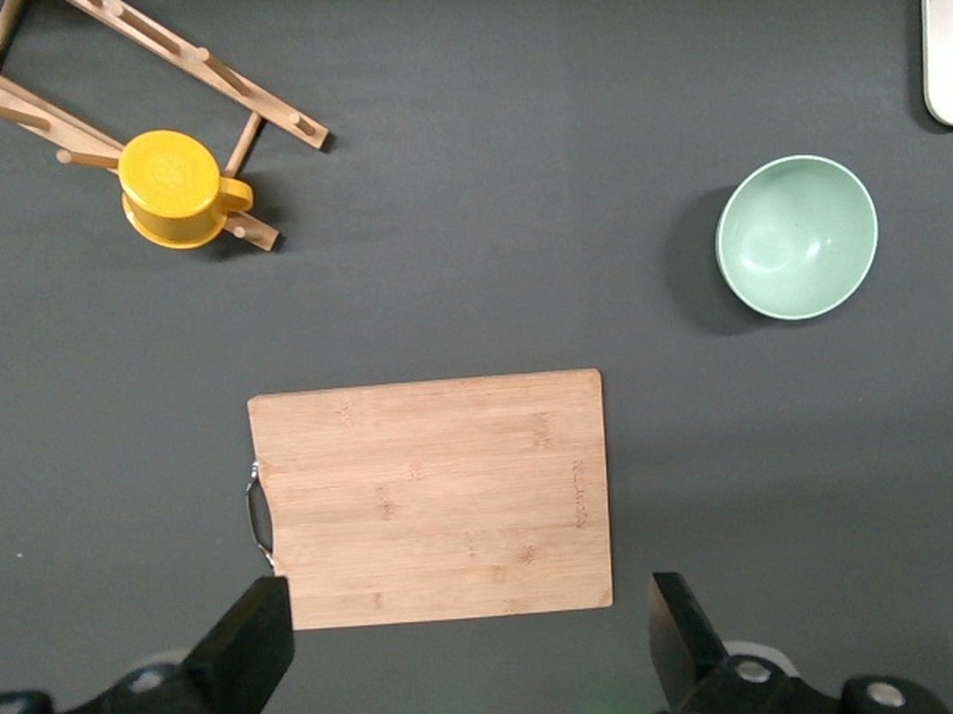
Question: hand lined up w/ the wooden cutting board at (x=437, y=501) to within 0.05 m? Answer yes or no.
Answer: No

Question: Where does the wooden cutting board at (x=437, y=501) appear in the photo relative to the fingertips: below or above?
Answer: Above

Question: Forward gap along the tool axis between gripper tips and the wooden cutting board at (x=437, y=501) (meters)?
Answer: About 0.419 m

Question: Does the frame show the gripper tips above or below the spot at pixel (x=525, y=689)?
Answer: Above

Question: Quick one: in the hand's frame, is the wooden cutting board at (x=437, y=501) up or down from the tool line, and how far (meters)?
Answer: 0.089 m down

